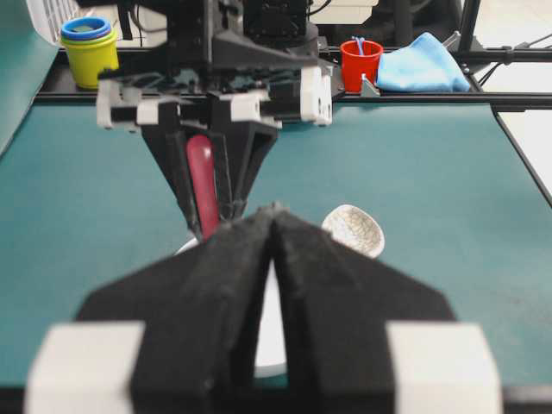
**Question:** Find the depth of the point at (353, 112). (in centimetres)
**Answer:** 75.9 cm.

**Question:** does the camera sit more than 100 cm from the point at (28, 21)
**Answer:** Nope.

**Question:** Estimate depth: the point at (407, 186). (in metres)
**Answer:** 0.623 m.

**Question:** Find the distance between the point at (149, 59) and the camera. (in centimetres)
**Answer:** 27.2 cm.

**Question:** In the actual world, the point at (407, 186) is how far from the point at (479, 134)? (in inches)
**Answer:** 6.2 in.

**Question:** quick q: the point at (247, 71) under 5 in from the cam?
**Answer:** Nope.

